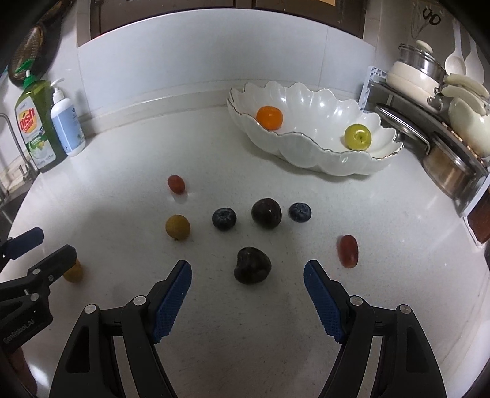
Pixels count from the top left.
Between the red grape and the scalloped white bowl, which is further from where the shot was taken? -> In this photo, of the scalloped white bowl and the red grape, the more distant one is the scalloped white bowl.
For this image, determine the depth of the red tomato. -> The red tomato appears at a camera distance of 19.6cm.
Tell me how far into the scene the dark plum sits, measured from the camera. -> The dark plum appears at a camera distance of 13.1cm.
How wide is the dark plum from the gripper's point of view? -> From the image, the width of the dark plum is estimated at 2.6cm.
Hey, which is nearer the camera, the tan fruit or the green apple? -> Between the tan fruit and the green apple, the one more in the foreground is the tan fruit.
